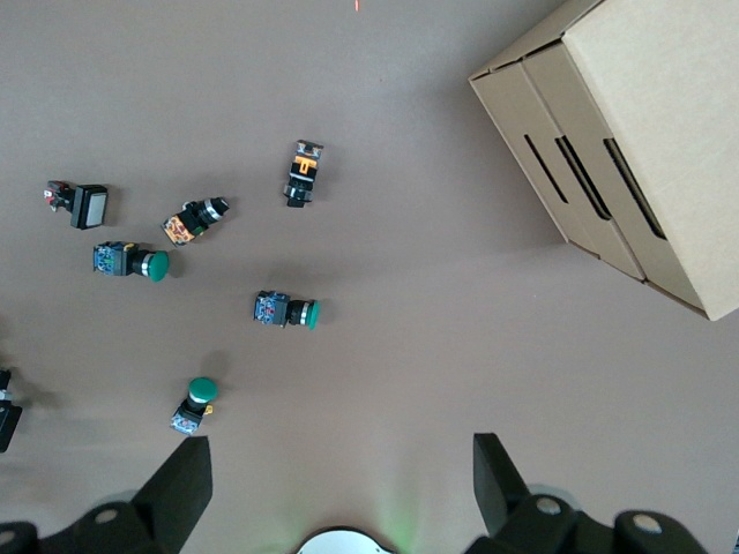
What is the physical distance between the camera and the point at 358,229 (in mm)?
562

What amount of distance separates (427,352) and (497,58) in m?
0.37

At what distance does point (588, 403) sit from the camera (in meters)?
0.66

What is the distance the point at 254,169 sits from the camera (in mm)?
534

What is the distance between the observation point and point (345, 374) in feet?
2.06

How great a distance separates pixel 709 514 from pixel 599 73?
80.6 cm

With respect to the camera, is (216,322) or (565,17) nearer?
(565,17)

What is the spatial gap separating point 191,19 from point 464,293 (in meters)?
0.46

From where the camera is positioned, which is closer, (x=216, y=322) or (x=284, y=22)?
(x=284, y=22)

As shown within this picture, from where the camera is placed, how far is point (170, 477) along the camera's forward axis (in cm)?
12.1

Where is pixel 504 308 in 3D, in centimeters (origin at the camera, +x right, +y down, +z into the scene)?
(17.8, 4.1, 60.4)

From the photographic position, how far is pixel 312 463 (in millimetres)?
675

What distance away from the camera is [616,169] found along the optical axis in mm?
322

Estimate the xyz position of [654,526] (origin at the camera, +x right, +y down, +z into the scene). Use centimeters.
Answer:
(5.9, 5.2, 9.3)

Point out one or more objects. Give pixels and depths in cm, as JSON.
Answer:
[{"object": "green push buttons", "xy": [284, 311], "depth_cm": 56.3}]

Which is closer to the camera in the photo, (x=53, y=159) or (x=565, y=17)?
(x=565, y=17)

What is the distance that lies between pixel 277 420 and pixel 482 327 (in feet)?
1.06

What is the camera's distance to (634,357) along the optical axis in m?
0.64
